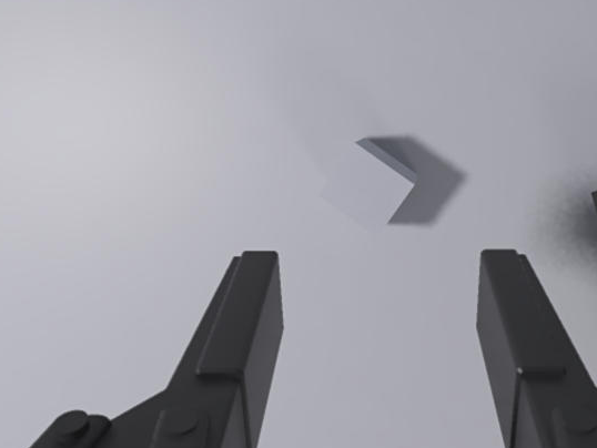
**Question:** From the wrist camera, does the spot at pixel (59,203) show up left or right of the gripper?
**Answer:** It's left for the spot at pixel (59,203).

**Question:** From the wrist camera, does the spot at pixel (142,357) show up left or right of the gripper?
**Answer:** It's left for the spot at pixel (142,357).

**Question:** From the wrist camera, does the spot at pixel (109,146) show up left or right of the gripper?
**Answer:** It's left for the spot at pixel (109,146).

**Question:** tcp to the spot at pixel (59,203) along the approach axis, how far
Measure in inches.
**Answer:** Still 4.0 in.

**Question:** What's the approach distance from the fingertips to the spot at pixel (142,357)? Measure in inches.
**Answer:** Estimated 3.3 in.

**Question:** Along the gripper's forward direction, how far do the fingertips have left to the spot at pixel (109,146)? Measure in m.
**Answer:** 0.103 m ahead.

